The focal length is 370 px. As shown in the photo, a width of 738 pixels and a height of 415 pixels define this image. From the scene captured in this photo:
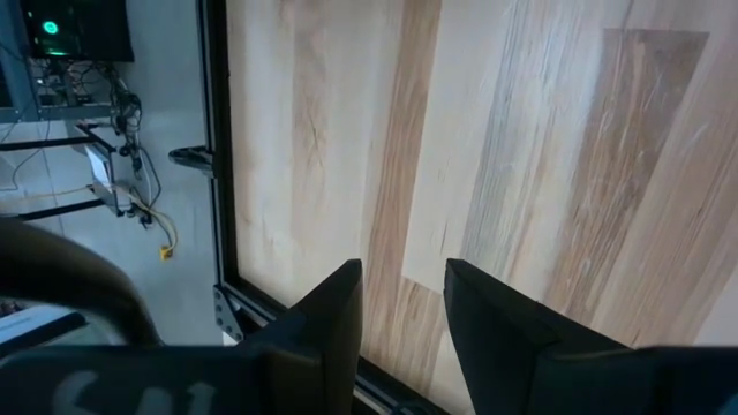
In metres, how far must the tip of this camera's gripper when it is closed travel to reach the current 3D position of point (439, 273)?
0.175

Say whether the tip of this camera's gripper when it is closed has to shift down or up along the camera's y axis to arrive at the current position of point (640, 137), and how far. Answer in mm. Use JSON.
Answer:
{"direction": "up", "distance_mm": 55}

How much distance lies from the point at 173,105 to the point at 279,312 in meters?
2.091

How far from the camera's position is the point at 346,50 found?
276mm

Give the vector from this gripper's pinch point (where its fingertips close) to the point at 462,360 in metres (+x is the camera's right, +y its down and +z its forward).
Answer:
(0.012, 0.017, -0.019)

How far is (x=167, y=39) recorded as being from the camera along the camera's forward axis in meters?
1.948

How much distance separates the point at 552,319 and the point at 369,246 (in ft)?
0.815

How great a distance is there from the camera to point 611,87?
18.4cm

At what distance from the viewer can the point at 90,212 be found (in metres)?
3.498

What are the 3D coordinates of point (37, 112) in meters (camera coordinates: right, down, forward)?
(-1.982, -0.585, 2.190)

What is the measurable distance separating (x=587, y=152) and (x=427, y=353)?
7.71 inches

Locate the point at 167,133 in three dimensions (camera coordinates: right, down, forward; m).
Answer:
(-1.226, -0.468, 2.232)

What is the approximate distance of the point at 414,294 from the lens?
0.298 metres

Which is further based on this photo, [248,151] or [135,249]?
[135,249]

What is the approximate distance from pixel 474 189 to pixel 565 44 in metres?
0.095

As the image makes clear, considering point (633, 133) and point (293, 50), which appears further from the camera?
point (293, 50)

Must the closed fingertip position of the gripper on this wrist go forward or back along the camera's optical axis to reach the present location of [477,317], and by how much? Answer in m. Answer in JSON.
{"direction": "back", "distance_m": 0.029}

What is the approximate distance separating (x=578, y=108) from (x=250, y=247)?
355 mm

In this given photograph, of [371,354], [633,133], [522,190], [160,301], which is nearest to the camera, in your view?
[633,133]

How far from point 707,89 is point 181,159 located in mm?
428

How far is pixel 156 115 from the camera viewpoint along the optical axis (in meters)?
2.253

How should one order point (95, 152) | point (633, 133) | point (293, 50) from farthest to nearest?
point (95, 152)
point (293, 50)
point (633, 133)

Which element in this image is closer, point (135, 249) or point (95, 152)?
point (95, 152)

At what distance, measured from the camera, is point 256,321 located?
0.437m

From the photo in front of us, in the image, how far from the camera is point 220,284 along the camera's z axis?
17.89 inches

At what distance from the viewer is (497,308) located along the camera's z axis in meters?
0.073

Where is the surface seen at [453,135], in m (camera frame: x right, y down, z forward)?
(0.053, -0.049, 0.242)
